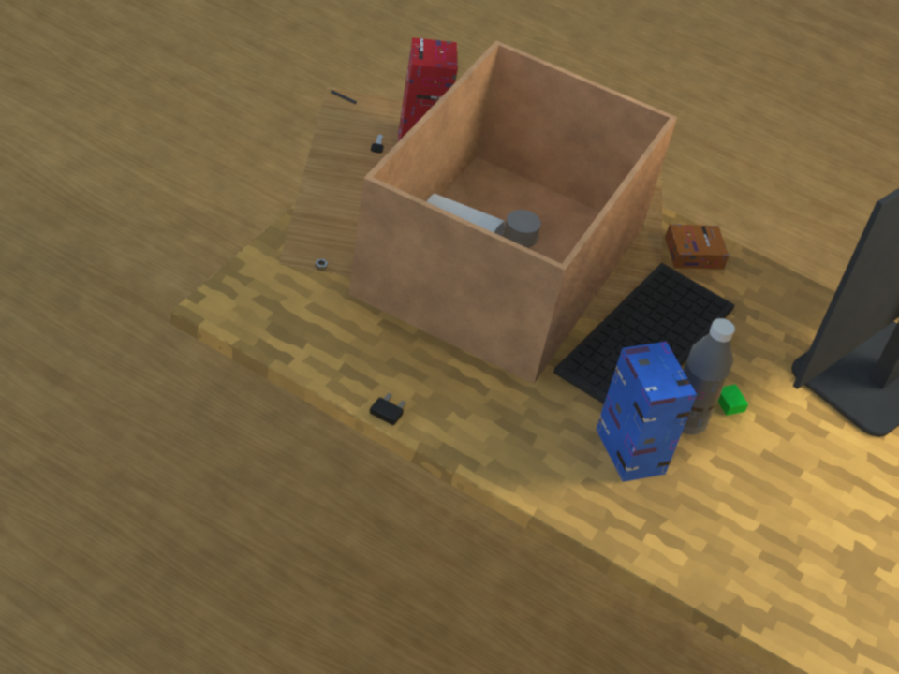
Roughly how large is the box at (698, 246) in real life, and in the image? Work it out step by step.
True size ≈ 8.8 cm
Opposite edges: (667, 245), (724, 247)
Apparent size = √((724 - 667)² + (247 - 245)²) = 57 px
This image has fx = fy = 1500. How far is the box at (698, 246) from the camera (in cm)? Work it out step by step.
Distance = focal length × true size / apparent size = 1500 × 8.8 / 57 = 231.6 cm
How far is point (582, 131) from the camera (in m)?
2.28
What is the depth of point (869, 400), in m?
2.14
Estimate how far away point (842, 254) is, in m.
3.43
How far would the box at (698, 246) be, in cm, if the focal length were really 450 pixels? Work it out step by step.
Distance = focal length × true size / apparent size = 450 × 8.8 / 57 = 69.5 cm
